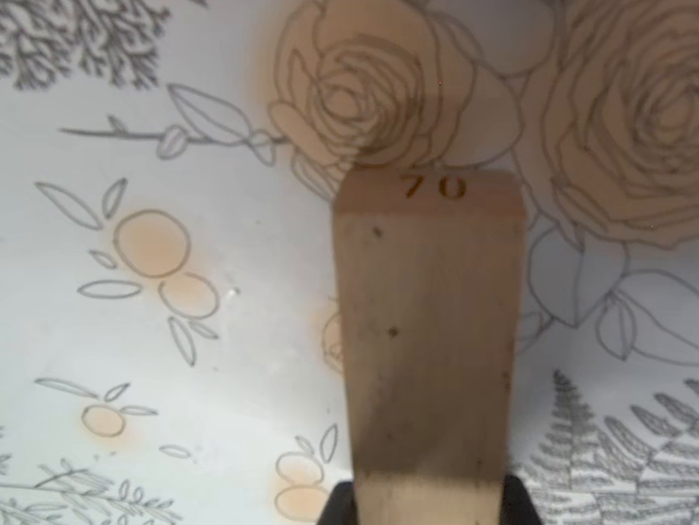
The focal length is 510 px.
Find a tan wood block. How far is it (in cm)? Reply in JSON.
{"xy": [426, 504], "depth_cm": 8.8}
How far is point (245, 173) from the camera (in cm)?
7.9
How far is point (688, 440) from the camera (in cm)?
9.9
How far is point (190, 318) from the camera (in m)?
0.092
